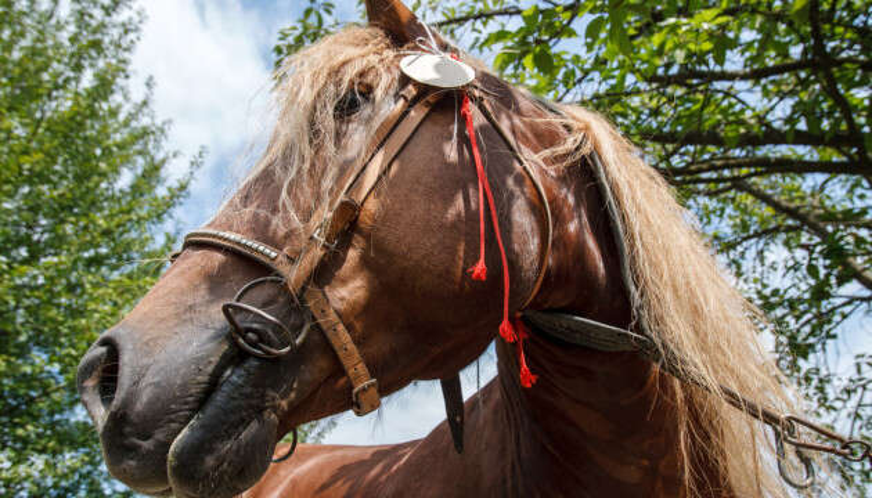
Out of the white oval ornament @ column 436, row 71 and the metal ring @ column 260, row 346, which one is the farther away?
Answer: The white oval ornament.
